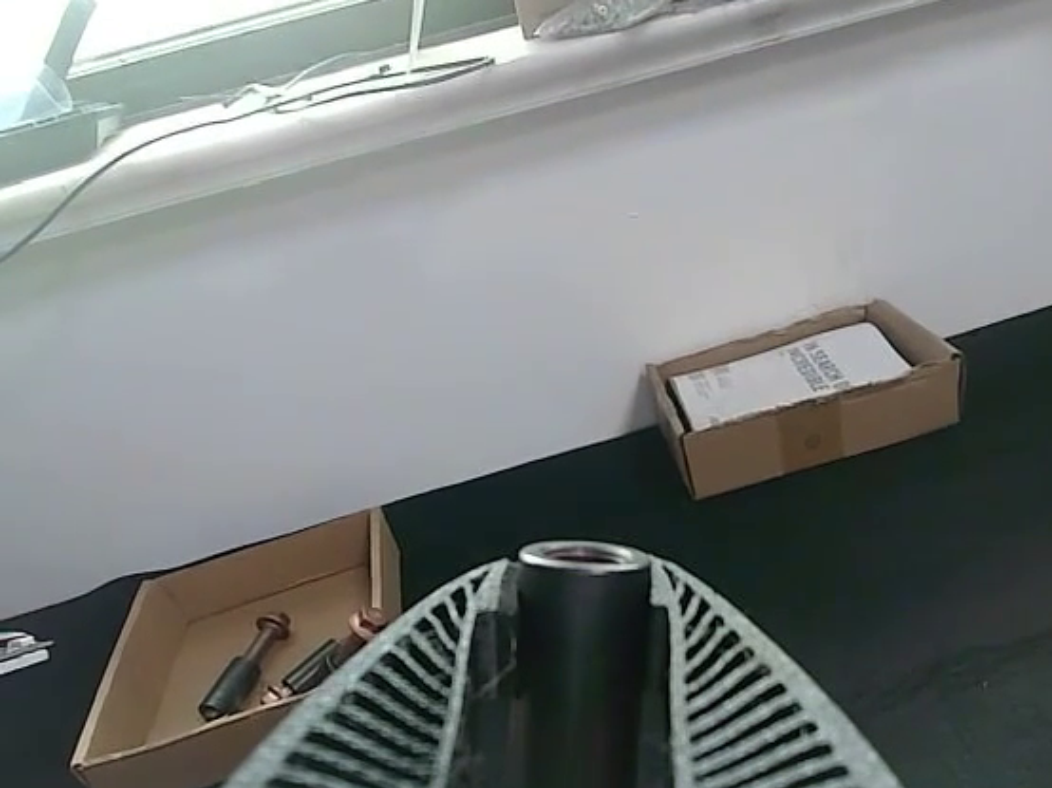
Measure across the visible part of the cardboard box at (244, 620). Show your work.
Actual size ≈ 20.0 cm
Edges: (80, 779), (358, 512)
Size in the image = √((358 − 80)² + (779 − 512)²) = 385 px
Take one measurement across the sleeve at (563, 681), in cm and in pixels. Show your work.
Actual size ≈ 1.8 cm
Edges: (519, 682), (646, 680)
Size in the image = √((646 − 519)² + (682 − 680)²) = 127 px
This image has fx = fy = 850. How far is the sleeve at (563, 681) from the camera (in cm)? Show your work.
Depth = focal length × actual size / size in the image = 850 × 1.8 / 127 = 12.0 cm
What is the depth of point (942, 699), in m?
0.38
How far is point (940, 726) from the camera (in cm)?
37.1
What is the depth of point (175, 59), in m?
0.58
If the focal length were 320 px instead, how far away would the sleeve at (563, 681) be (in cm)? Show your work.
Depth = focal length × actual size / size in the image = 320 × 1.8 / 127 = 4.5 cm
